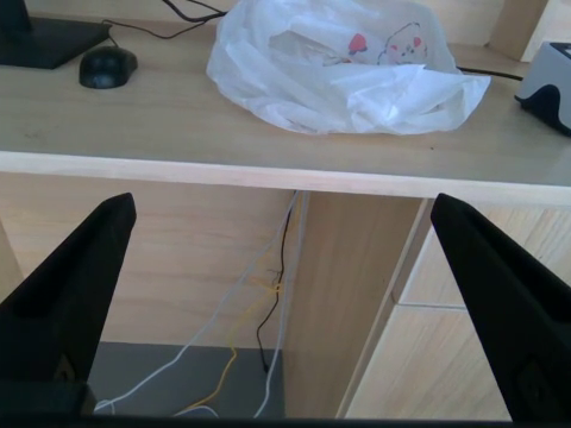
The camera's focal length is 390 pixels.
bag pixel: (340, 65)
the spot at (369, 285) camera depth: 0.447 m
the spot at (217, 55) distance from lens: 0.377 m
